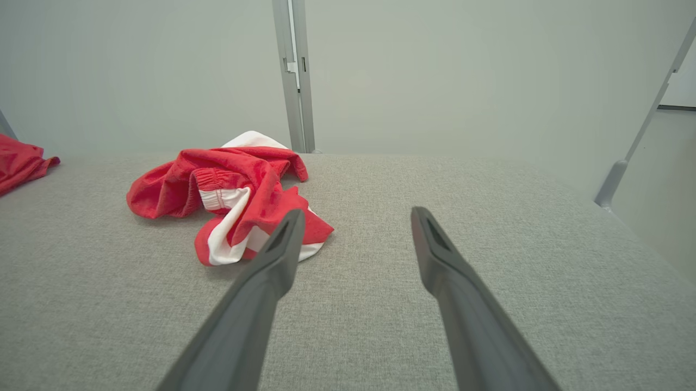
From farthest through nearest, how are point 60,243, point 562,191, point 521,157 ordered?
point 521,157
point 562,191
point 60,243

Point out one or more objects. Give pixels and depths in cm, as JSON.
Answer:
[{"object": "garment", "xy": [238, 165], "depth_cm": 25.1}]

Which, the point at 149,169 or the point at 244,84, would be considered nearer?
the point at 149,169

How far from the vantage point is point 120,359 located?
186mm

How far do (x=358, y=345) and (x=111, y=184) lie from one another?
0.429m

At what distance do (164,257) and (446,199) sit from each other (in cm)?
32.6

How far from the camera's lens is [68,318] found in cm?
21.0

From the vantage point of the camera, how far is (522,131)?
76.3 centimetres

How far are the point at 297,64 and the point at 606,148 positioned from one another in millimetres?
925

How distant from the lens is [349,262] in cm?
25.6

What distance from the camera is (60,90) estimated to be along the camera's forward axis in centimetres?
78.0

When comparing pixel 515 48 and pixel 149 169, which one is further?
pixel 515 48

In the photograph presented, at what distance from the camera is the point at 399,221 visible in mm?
308

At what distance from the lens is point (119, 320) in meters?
0.209

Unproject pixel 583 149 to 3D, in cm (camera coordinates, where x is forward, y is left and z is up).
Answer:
(77.4, -69.7, 13.7)

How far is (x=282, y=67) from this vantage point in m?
0.719

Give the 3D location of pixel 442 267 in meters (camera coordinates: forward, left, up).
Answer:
(0.078, -0.028, -0.021)

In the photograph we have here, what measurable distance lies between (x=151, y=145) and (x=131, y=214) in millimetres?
679
